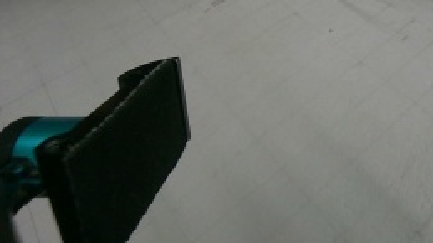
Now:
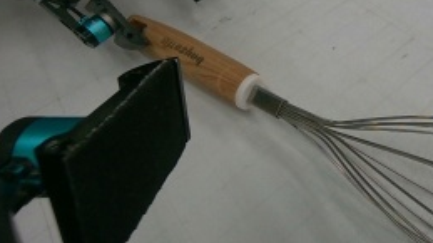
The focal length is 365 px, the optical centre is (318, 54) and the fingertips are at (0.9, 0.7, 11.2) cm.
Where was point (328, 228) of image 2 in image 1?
[324, 217]
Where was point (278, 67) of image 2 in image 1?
[273, 50]
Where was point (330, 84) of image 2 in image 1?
[326, 68]
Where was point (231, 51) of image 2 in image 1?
[224, 34]
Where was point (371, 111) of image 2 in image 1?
[370, 95]
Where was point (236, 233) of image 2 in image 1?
[228, 222]
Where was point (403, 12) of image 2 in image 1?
out of view
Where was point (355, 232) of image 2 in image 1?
[353, 219]
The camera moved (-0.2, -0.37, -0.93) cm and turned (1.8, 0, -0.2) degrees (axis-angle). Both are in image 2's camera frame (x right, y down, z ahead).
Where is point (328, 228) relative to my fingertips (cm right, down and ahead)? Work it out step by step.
Same point in image 1: (324, 217)
Lens distortion: small
Without the rotation = (324, 217) rotated by (-1.8, 0, 0.2) degrees = (323, 231)
Disparity in x = 323 - 328 = -5 px, too small to triangulate
Estimated depth ≈ 15.5 cm
Right of the camera = (x - centre x) × depth / focal length = (328 - 318) × 15.5 / 365 = 0.4 cm
Down from the camera = (y - centre y) × depth / focal length = (228 - 54) × 15.5 / 365 = 7.4 cm
From the fingertips = (right, down, depth) - fingertips = (0.4, 7.4, 15.5) - (0.9, 0.7, 11.2) = (-0.5, 6.7, 4.3) cm
Is that point where the fingertips would close? no
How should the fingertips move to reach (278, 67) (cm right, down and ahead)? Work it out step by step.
Same point in image 1: (273, 50)
Lens distortion: small
Without the rotation = (273, 50) rotated by (-1.8, 0, 0.2) degrees = (273, 61)
Disparity in y = 61 - 67 = -6 px, too small to triangulate
Estimated depth ≈ 22.2 cm
Right of the camera = (x - centre x) × depth / focal length = (278 - 318) × 22.2 / 365 = -2.4 cm
Down from the camera = (y - centre y) × depth / focal length = (67 - 54) × 22.2 / 365 = 0.8 cm
From the fingertips = (right, down, depth) - fingertips = (-2.4, 0.8, 22.2) - (0.9, 0.7, 11.2) = (-3.3, 0.1, 11.0) cm
Is that point where the fingertips would close? no
